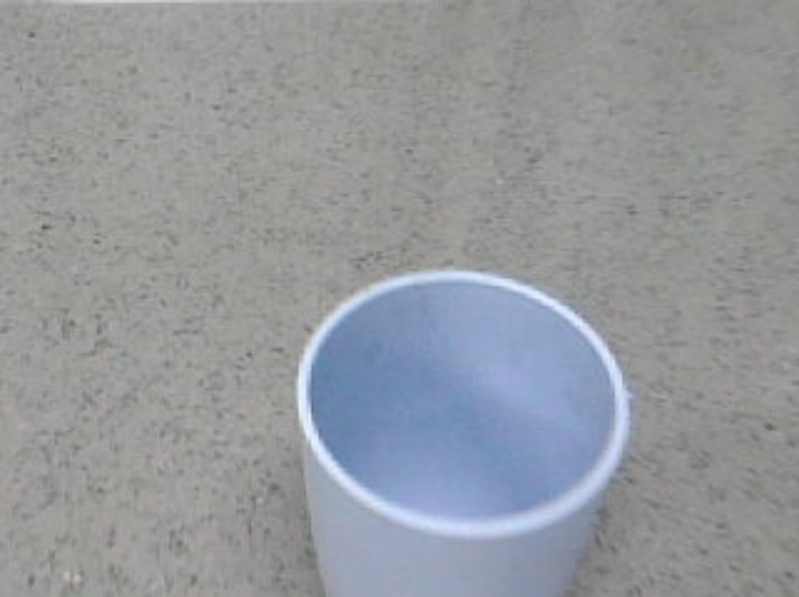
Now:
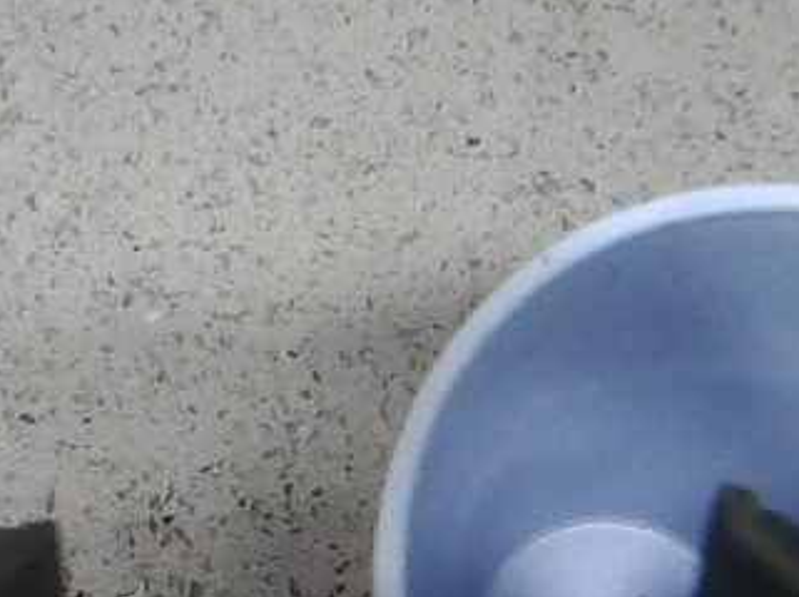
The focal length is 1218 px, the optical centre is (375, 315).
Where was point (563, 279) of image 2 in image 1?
[378, 304]
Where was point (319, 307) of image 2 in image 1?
[272, 439]
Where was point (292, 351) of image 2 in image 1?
[255, 460]
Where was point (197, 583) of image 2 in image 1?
[195, 573]
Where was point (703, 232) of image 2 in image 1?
[435, 291]
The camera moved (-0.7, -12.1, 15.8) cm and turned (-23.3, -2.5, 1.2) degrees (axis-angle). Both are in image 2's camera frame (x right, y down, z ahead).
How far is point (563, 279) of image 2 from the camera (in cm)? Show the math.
In image 1: (378, 304)
Lens distortion: small
Without the rotation = (378, 304) rotated by (23.3, 2.5, -1.2) degrees = (429, -224)
Disparity in y = -224 - 279 = -503 px
Pixels from centre = -224 - 315 = -539 px
Depth = (focal length * move down - pixels from centre * move ahead) / disparity = (1218 * (-12.1) - (-539) * 15.8) / (-503) = (-14737.8 - (-8516.2)) / (-503) = -6221.6 / (-503) = 12.4 cm
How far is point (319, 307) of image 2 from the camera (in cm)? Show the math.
In image 1: (272, 439)
Lens distortion: small
Without the rotation = (272, 439) rotated by (23.3, 2.5, -1.2) degrees = (320, -67)
Disparity in y = -67 - 307 = -374 px
Pixels from centre = -67 - 315 = -382 px
Depth = (focal length * move down - pixels from centre * move ahead) / disparity = (1218 * (-12.1) - (-382) * 15.8) / (-374) = (-14737.8 - (-6035.6)) / (-374) = -8702.2 / (-374) = 23.3 cm
